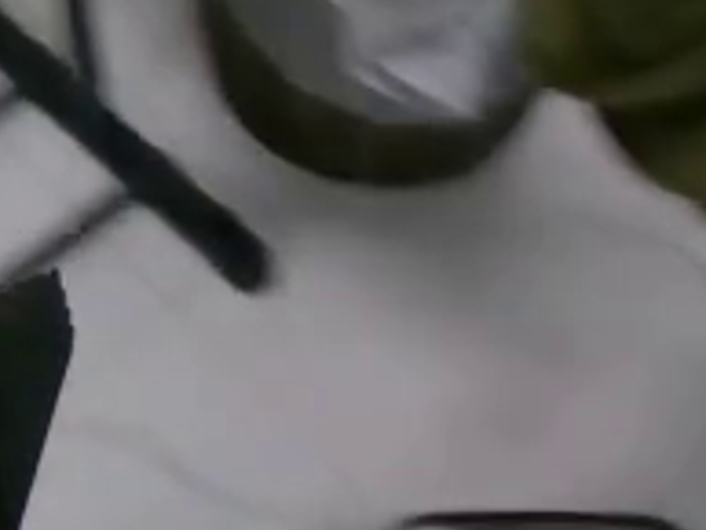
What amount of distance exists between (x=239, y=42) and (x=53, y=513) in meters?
0.391

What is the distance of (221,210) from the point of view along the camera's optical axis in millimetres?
998

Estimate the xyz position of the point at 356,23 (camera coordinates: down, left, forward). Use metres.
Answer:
(-0.124, -0.004, 0.630)

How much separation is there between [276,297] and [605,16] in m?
0.458

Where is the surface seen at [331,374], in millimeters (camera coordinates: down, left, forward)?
(90, 14, 964)

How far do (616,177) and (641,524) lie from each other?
0.469 metres

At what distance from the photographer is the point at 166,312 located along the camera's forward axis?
3.215 ft

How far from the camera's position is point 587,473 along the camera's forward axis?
0.942 m

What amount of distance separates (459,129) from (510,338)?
17.8 centimetres

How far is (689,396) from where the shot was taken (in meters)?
0.980

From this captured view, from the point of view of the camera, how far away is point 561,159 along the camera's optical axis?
42.59 inches

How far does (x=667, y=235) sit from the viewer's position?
1.054 metres

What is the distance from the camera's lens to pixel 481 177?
41.95 inches

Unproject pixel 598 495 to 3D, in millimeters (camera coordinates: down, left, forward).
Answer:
(186, -199, 934)

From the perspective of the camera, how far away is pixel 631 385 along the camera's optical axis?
981 mm

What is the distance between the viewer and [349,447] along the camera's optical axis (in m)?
0.935

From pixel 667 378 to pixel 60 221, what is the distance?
0.525 meters
